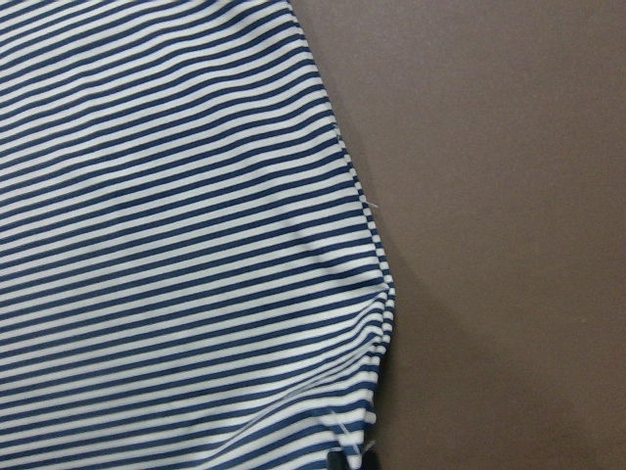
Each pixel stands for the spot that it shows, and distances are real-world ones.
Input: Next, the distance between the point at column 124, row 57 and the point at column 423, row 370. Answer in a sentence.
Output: The Euclidean distance from the point at column 124, row 57 to the point at column 423, row 370 measures 20.4 cm.
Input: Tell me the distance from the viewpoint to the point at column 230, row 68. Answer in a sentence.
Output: From the lens, the point at column 230, row 68 is about 21.4 cm away.
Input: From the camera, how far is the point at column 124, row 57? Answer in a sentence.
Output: From where the picture was taken, the point at column 124, row 57 is about 22.3 cm away.
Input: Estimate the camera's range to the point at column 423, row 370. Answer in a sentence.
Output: Relative to the camera, the point at column 423, row 370 sits at a depth of 19.2 cm.
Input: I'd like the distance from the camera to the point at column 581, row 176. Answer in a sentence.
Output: Looking through the camera, the point at column 581, row 176 is about 18.6 cm away.
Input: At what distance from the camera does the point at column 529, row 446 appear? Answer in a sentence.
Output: The camera depth at the point at column 529, row 446 is 18.4 cm.
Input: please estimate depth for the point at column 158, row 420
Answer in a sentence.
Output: The image puts the point at column 158, row 420 at a depth of 20.7 cm.
